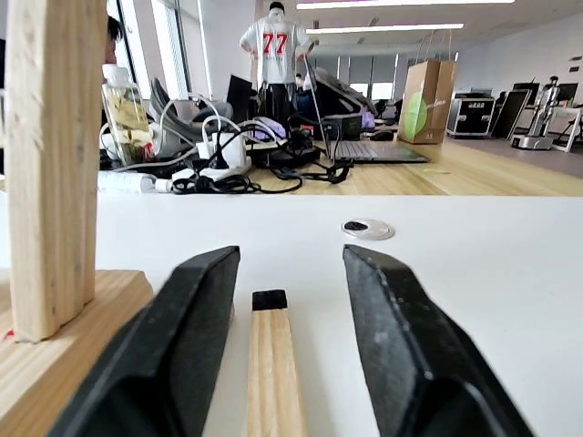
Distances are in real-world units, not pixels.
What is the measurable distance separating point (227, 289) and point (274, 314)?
104 mm

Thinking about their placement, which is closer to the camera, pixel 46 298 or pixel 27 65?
pixel 27 65

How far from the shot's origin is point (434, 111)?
0.97m

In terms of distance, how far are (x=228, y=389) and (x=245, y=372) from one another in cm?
1.2

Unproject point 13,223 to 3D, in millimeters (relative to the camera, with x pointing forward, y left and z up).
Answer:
(120, 121, 5)

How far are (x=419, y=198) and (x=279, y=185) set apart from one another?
0.24 m

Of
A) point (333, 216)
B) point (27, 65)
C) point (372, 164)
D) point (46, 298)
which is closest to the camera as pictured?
point (27, 65)

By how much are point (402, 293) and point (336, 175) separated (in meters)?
0.52

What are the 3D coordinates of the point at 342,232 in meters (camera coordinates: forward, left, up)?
(0.308, -0.058, 0.002)

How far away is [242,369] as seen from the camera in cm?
15.3

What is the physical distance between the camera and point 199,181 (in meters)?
0.45

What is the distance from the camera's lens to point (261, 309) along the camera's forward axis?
0.19 metres

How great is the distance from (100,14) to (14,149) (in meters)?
0.07

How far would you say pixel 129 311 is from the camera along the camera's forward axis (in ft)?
0.58

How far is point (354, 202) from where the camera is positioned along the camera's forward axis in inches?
15.66

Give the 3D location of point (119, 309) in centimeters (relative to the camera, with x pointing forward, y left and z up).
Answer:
(16.7, 10.3, -4.5)

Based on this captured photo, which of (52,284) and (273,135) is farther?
(273,135)

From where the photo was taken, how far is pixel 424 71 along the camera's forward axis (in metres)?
0.94

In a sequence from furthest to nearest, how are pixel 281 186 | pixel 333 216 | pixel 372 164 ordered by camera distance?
pixel 372 164 > pixel 281 186 > pixel 333 216

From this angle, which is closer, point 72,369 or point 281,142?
point 72,369

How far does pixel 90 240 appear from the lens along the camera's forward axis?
152 millimetres

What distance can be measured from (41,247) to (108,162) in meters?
0.54

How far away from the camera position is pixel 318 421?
5.02 inches
